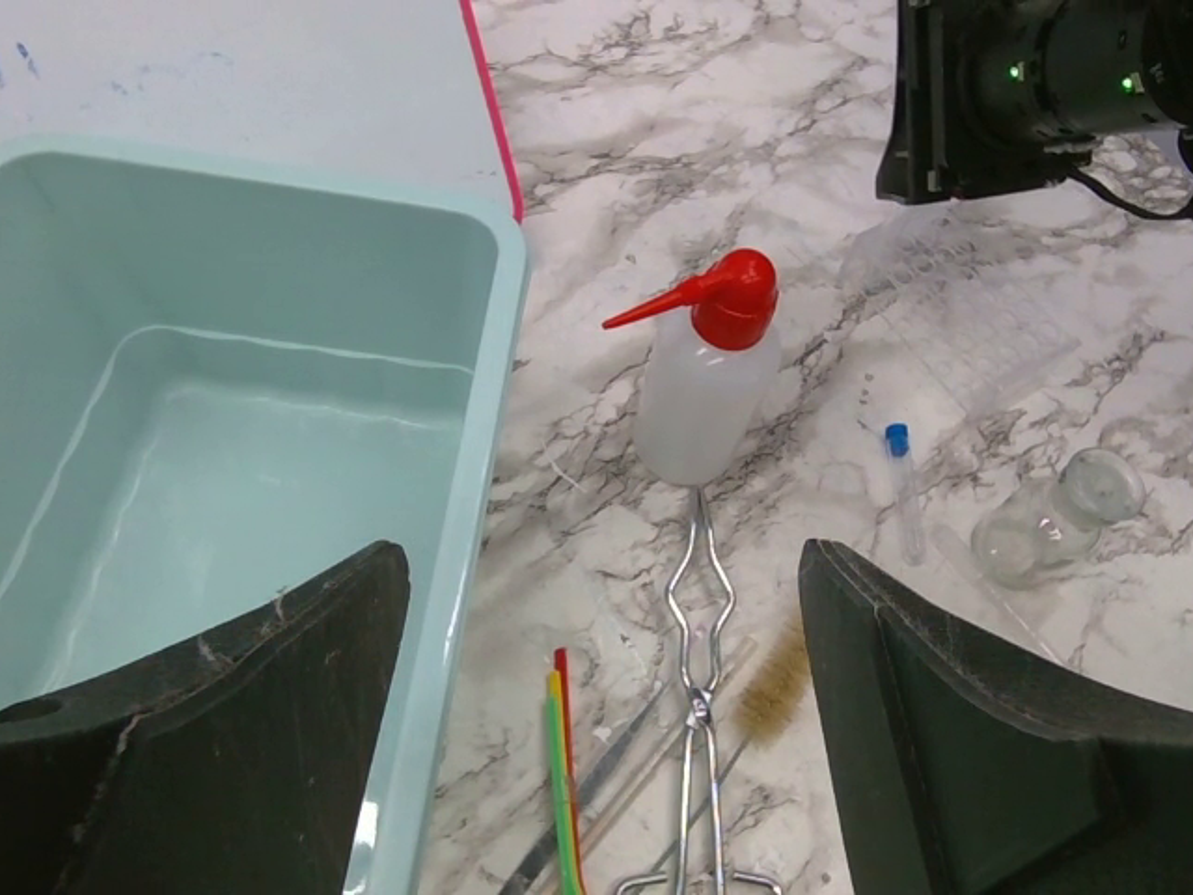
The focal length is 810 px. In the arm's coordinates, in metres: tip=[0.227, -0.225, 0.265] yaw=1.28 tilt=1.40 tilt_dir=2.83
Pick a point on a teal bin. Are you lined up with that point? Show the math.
Teal bin: pixel (181, 345)
Spot straight below the gripper: (553, 773)
Gap right in the picture ≈ -0.197 m
Gap up in the picture ≈ 0.193 m
Picture right, in the arm's axes = (cos(yaw), sin(yaw)) = (cos(1.28), sin(1.28)) = (0.287, 0.958)
Picture up, in the arm's axes = (-sin(yaw), cos(yaw)) = (-0.958, 0.287)
Move = gap right × picture right + gap up × picture up = -0.197 × (0.287, 0.958) + 0.193 × (-0.958, 0.287) = (-0.241, -0.133) m
Target = tip + move = (0.227, -0.225) + (-0.241, -0.133) = (-0.014, -0.358) m
Length of the move = √((-0.241)² + (-0.133)²) = 0.275 m
Lined up (within 0.02 m)? 0.275 ≥ 0.02, so no
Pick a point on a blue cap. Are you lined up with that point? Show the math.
Blue cap: pixel (893, 429)
Spot straight below the gripper: (553, 773)
Gap right in the picture ≈ 0.187 m
Gap up in the picture ≈ 0.191 m
Picture right, in the arm's axes = (cos(yaw), sin(yaw)) = (cos(1.28), sin(1.28)) = (0.287, 0.958)
Picture up, in the arm's axes = (-sin(yaw), cos(yaw)) = (-0.958, 0.287)
Move = gap right × picture right + gap up × picture up = 0.187 × (0.287, 0.958) + 0.191 × (-0.958, 0.287) = (-0.129, 0.234) m
Target = tip + move = (0.227, -0.225) + (-0.129, 0.234) = (0.098, 0.009) m
Length of the move = √((-0.129)² + 0.234²) = 0.267 m
Lined up (within 0.02 m)? 0.267 ≥ 0.02, so no
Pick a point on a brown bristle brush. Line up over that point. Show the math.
Brown bristle brush: pixel (774, 694)
Spot straight below the gripper: (553, 773)
Gap right in the picture ≈ 0.103 m
Gap up in the picture ≈ 0.037 m
Picture right, in the arm's axes = (cos(yaw), sin(yaw)) = (cos(1.28), sin(1.28)) = (0.287, 0.958)
Picture up, in the arm's axes = (-sin(yaw), cos(yaw)) = (-0.958, 0.287)
Move = gap right × picture right + gap up × picture up = 0.103 × (0.287, 0.958) + 0.037 × (-0.958, 0.287) = (-0.006, 0.109) m
Target = tip + move = (0.227, -0.225) + (-0.006, 0.109) = (0.221, -0.116) m
Length of the move = √((-0.006)² + 0.109²) = 0.109 m
Lined up to begin with (within 0.02 m)? 0.109 ≥ 0.02, so no
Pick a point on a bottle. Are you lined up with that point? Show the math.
Bottle: pixel (1037, 532)
Spot straight below the gripper: (553, 773)
Gap right in the picture ≈ 0.230 m
Gap up in the picture ≈ 0.108 m
Picture right, in the arm's axes = (cos(yaw), sin(yaw)) = (cos(1.28), sin(1.28)) = (0.287, 0.958)
Picture up, in the arm's axes = (-sin(yaw), cos(yaw)) = (-0.958, 0.287)
Move = gap right × picture right + gap up × picture up = 0.230 × (0.287, 0.958) + 0.108 × (-0.958, 0.287) = (-0.037, 0.251) m
Target = tip + move = (0.227, -0.225) + (-0.037, 0.251) = (0.190, 0.026) m
Length of the move = √((-0.037)² + 0.251²) = 0.254 m
Lined up (within 0.02 m)? 0.254 ≥ 0.02, so no
